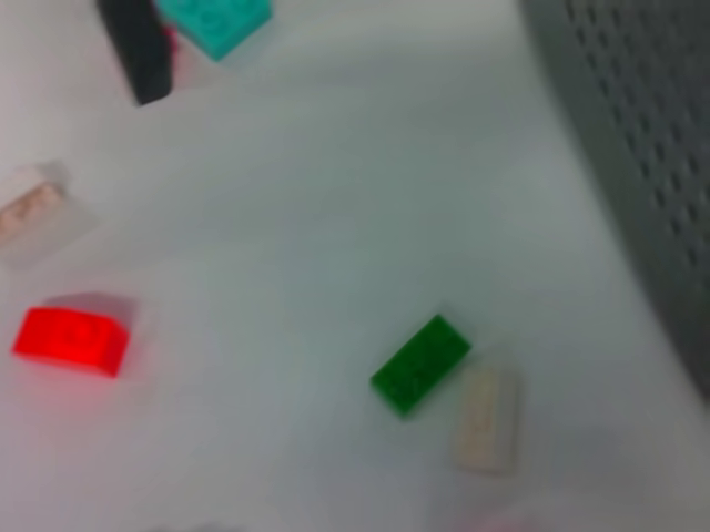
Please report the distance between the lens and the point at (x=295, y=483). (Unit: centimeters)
21.1 centimeters
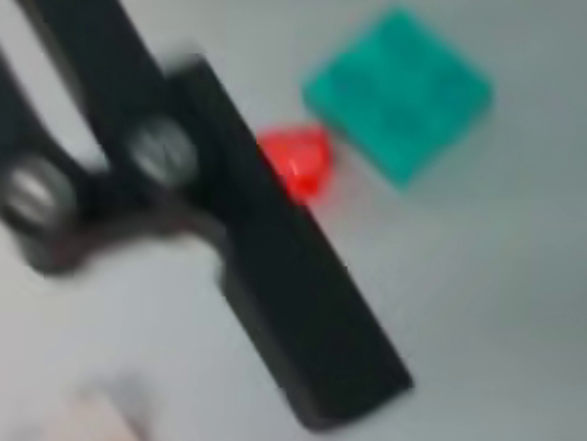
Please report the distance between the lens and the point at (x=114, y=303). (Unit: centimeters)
25.4 centimeters
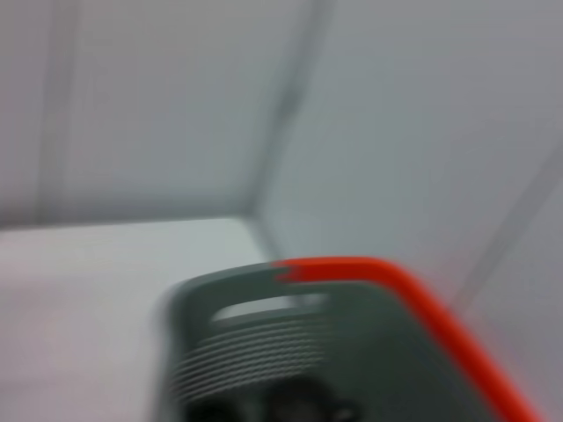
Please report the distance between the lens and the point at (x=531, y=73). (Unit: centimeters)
41.3 centimeters
